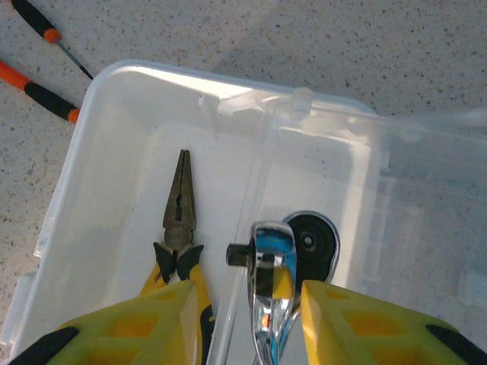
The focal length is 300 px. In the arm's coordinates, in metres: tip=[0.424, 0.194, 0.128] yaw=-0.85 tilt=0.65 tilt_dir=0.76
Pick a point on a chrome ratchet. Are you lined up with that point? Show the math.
Chrome ratchet: pixel (270, 262)
Spot straight below the gripper: (249, 294)
Gap right in the image ~ 0.007 m
Gap up in the image ~ 0.010 m
Image right, in the arm's axes = (cos(yaw), sin(yaw)) = (cos(-0.85), sin(-0.85)) = (0.660, -0.751)
Image up, in the arm's axes = (-sin(yaw), cos(yaw)) = (0.751, 0.660)
Move = gap right * image right + gap up * image up = 0.007 * (0.660, -0.751) + 0.010 * (0.751, 0.660) = (0.012, 0.001) m
New position = tip + move = (0.424, 0.194) + (0.012, 0.001) = (0.436, 0.195) m
Length of the move = sqrt(0.012**2 + 0.001**2) = 0.012 m
Lined up (within 0.02 m)? 0.012 < 0.02, so yes
